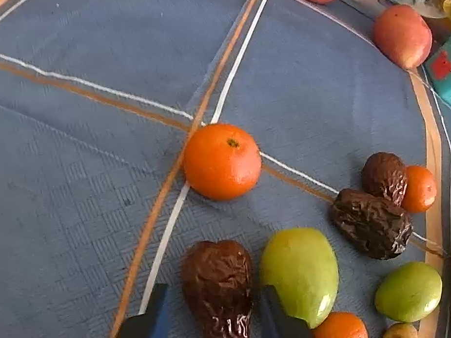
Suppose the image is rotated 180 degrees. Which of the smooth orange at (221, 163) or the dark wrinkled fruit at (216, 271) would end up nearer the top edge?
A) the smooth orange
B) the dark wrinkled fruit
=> B
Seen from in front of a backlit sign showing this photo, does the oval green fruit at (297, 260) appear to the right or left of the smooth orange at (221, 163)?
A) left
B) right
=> B
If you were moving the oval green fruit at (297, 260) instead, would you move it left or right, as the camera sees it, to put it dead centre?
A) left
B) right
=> A
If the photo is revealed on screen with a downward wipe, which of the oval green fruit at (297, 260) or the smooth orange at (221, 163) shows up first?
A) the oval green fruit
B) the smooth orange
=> B
